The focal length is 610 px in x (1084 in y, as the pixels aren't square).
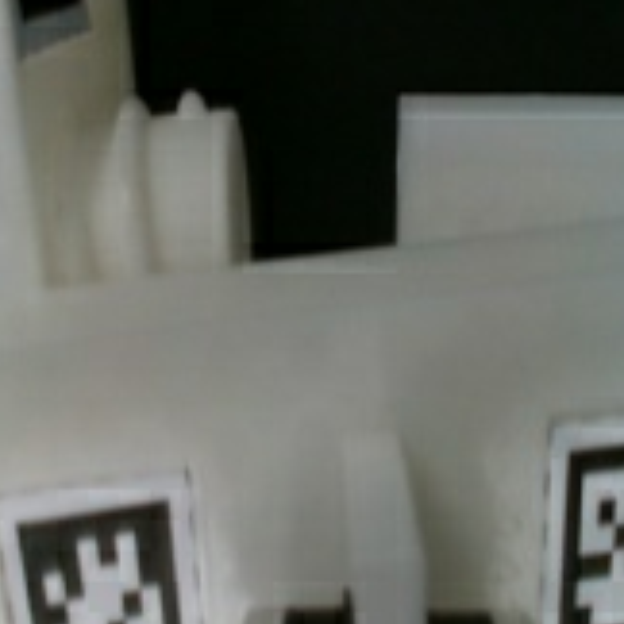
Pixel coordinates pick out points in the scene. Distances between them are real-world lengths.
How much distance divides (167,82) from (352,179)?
0.040 metres

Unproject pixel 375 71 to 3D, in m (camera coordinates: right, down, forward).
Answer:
(0.013, -0.028, 0.125)

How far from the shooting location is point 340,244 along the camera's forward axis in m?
0.133

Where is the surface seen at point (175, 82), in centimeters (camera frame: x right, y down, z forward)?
(-2.9, -2.7, 13.0)

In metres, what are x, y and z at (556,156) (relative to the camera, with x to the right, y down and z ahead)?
(0.049, -0.017, 0.119)

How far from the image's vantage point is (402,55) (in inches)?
4.91

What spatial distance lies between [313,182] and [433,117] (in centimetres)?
2.7

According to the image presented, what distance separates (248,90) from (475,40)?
1.86 inches

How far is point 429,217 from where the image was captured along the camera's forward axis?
0.401 ft

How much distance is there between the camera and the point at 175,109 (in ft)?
0.429

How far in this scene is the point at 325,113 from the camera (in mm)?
128

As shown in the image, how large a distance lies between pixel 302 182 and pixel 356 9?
0.023 m

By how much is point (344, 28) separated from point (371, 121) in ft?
0.039

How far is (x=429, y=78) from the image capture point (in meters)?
0.125

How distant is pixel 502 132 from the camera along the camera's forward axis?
0.119 metres

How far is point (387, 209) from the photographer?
0.430ft

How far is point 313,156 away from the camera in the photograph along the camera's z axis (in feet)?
0.426
